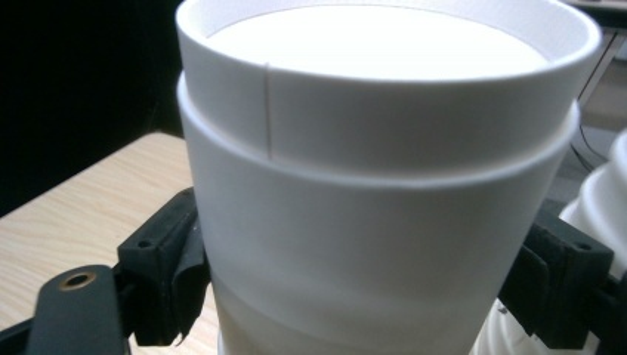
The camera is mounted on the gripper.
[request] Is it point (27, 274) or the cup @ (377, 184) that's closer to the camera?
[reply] cup @ (377, 184)
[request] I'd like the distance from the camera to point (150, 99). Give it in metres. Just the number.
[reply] 1.289
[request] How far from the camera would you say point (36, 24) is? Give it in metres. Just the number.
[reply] 0.831
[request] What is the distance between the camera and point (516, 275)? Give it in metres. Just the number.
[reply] 0.075
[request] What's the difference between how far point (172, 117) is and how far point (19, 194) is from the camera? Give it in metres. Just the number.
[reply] 0.498
